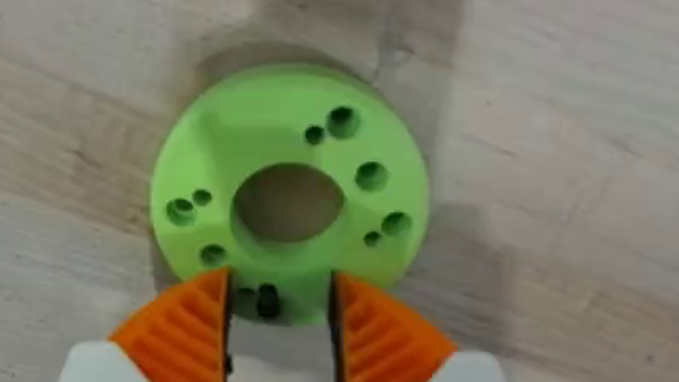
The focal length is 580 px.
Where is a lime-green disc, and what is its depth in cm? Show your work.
Pixel: (287, 113)
Opposite edges: (165, 258), (405, 129)
Size in the image = √((405 − 165)² + (258 − 129)²) = 272 px
Real size ≈ 9.0 cm
Depth = focal length × real size / size in the image = 580 × 9.0 / 272 = 19.2 cm
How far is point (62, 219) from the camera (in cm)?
20.6
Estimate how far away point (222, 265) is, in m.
0.194
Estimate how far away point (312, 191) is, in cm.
20.0
